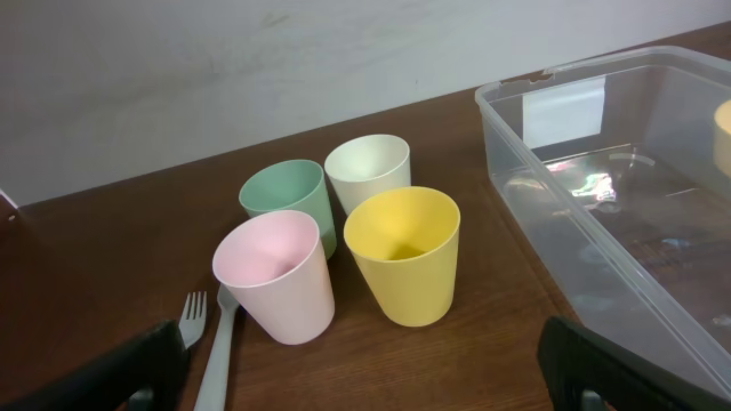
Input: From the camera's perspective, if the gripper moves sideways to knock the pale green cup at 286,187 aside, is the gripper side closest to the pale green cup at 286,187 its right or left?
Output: left
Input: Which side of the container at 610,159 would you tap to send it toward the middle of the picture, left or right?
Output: right
